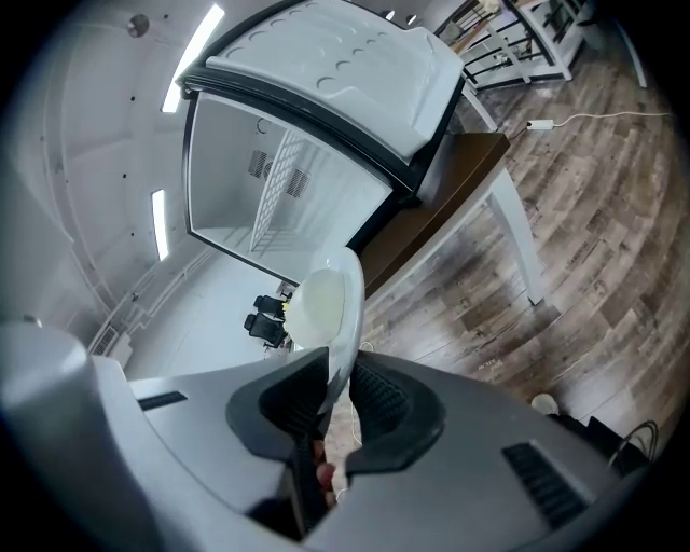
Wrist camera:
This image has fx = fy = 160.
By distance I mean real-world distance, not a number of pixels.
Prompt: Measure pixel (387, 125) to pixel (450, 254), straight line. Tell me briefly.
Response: I'd say 43.3 inches.

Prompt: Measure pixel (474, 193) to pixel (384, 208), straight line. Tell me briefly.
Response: I'd say 6.5 inches.

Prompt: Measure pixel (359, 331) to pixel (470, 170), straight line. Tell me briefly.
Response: I'd say 10.8 inches.

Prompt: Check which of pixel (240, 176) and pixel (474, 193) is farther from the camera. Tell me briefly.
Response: My answer is pixel (240, 176).

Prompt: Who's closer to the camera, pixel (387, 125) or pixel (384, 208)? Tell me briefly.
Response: I'd say pixel (387, 125).

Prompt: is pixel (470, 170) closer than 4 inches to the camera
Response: no

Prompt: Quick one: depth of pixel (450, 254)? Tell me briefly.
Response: Depth: 40.5 inches.

